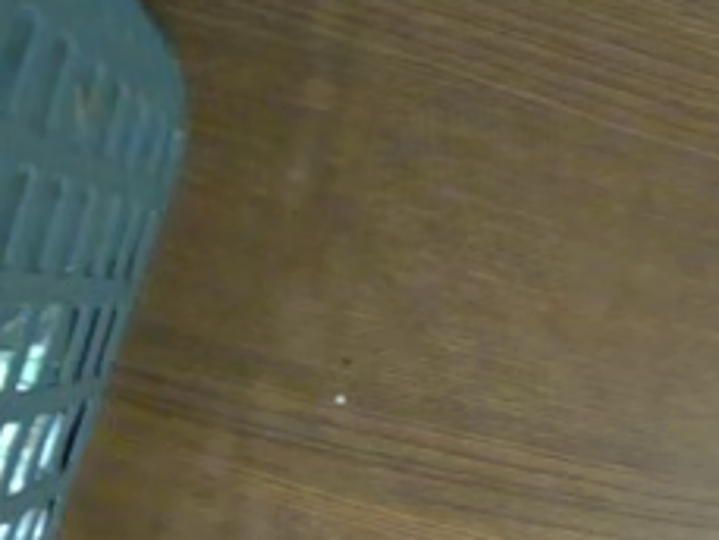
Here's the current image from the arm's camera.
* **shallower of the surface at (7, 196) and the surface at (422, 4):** the surface at (7, 196)
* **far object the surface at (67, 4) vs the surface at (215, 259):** the surface at (215, 259)
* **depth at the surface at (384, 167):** 0.44m
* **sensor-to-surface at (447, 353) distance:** 0.43m
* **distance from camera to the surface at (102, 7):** 0.31m
